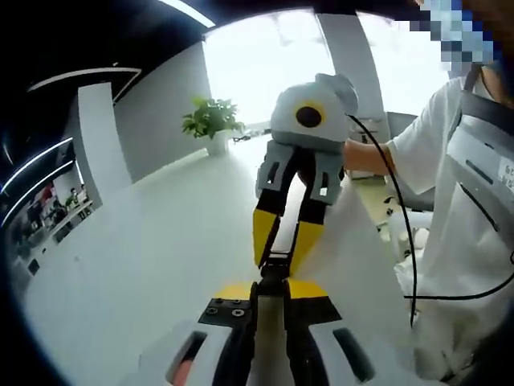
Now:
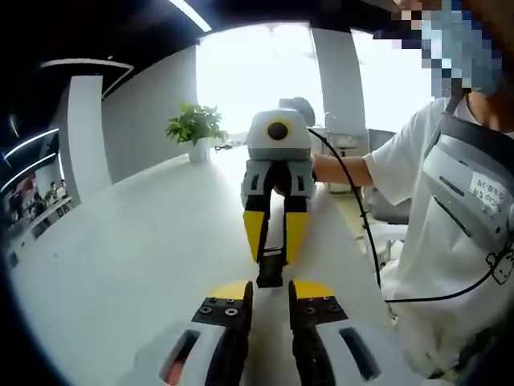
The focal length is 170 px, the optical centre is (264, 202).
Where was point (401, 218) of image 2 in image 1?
[425, 204]
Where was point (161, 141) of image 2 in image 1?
[177, 137]
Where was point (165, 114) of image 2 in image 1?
[179, 111]
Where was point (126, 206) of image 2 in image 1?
[144, 206]
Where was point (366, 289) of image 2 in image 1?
[384, 290]
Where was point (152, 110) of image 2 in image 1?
[167, 109]
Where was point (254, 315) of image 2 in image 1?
[260, 316]
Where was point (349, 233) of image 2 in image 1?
[371, 225]
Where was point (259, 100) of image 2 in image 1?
[274, 89]
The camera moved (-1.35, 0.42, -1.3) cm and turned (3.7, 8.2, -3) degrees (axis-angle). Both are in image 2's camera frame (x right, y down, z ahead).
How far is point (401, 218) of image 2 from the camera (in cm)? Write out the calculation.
In image 1: (425, 204)
Lens distortion: too large to triangulate
Depth by eye ≈ 81.2 cm
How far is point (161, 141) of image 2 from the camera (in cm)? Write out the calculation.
In image 1: (177, 137)
Lens distortion: too large to triangulate
Depth by eye ≈ 237.9 cm
